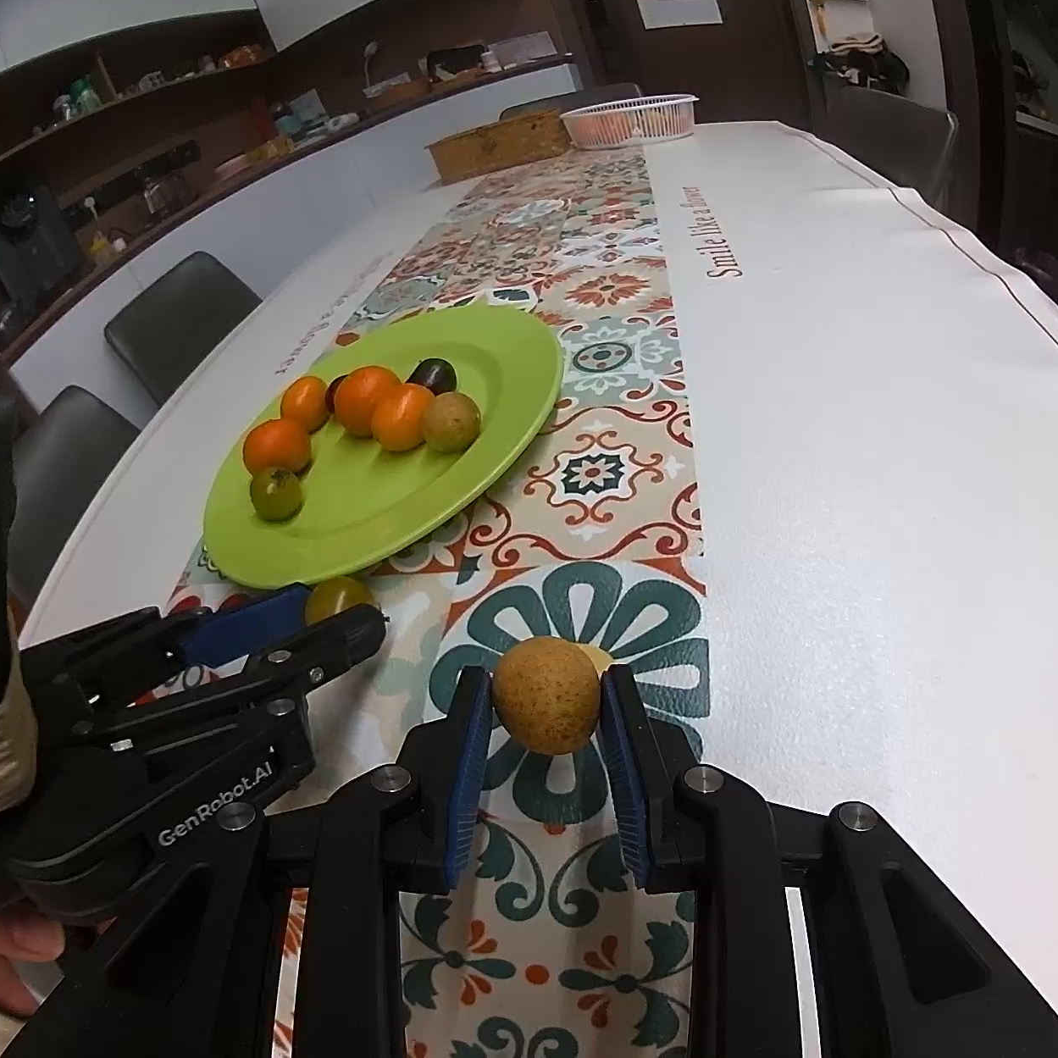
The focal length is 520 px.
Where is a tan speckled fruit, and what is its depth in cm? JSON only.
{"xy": [547, 696], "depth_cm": 11.6}
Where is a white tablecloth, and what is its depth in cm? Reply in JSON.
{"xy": [920, 466], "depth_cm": 17.2}
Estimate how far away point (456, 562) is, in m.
0.206
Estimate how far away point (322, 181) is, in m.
1.385
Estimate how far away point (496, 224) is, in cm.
52.1
